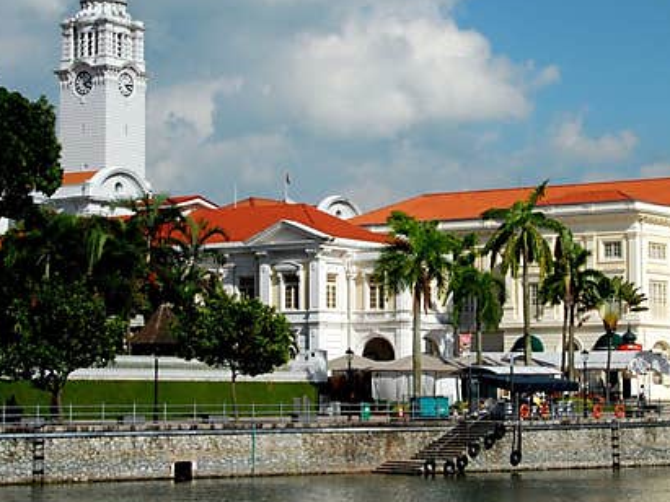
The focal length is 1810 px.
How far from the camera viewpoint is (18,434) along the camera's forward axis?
55.9 meters

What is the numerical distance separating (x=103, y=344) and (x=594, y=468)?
19.5 meters

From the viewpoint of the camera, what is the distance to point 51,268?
77.3 m

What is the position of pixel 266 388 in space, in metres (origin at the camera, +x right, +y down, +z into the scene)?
(-2.94, 5.94, 78.24)

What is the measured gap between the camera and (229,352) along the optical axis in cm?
7156

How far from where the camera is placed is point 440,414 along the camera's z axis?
229 ft

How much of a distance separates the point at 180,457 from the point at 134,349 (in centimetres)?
2168

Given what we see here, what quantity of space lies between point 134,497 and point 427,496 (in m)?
8.90

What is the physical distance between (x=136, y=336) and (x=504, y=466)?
21044 mm

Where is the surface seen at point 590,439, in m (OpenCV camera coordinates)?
(9.87, 7.27, 69.32)

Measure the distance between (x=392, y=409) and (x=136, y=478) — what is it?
55.5 feet

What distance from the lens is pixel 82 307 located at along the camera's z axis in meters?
62.0

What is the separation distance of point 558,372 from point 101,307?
880 inches

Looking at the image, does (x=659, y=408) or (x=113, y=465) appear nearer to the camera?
(x=113, y=465)

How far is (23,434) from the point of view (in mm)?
55976

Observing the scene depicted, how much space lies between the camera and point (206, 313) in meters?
71.6

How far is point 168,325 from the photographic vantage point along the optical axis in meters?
79.1

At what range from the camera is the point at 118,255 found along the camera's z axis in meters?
80.1

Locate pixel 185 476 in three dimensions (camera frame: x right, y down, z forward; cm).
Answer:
(-484, 731, 5891)

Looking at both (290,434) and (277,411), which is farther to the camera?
(277,411)

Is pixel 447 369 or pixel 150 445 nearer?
pixel 150 445
